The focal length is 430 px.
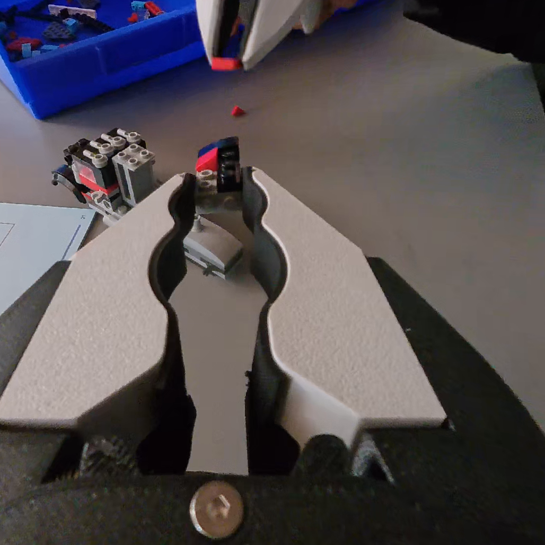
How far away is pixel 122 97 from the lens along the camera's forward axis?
32.7 cm

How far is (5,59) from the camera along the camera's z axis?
0.792 ft

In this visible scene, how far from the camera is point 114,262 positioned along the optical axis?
9.1cm

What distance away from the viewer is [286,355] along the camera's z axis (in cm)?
7.6

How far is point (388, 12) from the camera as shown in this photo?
0.451m

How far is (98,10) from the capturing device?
42.9 centimetres

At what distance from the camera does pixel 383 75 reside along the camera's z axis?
366 millimetres

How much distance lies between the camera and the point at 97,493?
0.173 feet
